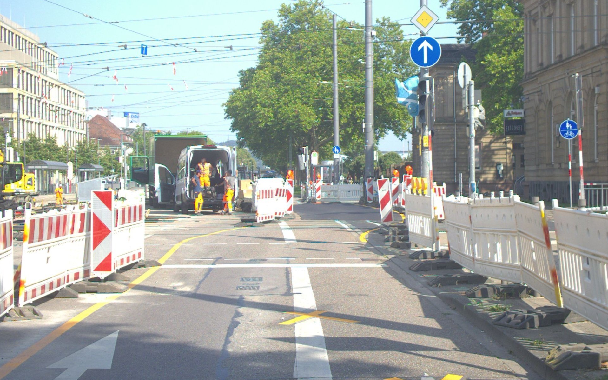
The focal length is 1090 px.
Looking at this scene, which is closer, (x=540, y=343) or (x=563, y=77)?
(x=540, y=343)

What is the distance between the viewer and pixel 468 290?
1330 cm

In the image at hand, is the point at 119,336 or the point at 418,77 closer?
the point at 119,336

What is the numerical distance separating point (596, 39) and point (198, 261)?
28.7m

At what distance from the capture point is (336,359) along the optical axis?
8710mm

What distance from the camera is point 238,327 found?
1041 cm

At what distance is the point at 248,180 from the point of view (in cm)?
4941

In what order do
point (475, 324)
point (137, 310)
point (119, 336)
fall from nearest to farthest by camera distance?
point (119, 336), point (475, 324), point (137, 310)

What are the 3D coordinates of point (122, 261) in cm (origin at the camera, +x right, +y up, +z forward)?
(-227, -88, 1356)

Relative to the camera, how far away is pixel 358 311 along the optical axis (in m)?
11.6

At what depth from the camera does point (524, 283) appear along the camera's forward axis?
490 inches

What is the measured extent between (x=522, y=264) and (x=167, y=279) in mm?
5132

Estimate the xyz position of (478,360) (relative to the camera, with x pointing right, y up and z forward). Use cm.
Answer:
(139, -135, 869)

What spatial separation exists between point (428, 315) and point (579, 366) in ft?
12.1

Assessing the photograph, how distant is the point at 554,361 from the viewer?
7.82m

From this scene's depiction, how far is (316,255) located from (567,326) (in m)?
9.77

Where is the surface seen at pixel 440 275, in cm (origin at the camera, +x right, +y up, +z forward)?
(194, -120, 1539)

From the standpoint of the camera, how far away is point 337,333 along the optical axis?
397 inches

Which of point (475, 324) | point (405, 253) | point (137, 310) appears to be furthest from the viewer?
point (405, 253)

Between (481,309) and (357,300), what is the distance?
6.25 ft

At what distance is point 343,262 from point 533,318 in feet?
26.2

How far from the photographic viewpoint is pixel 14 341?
31.3ft
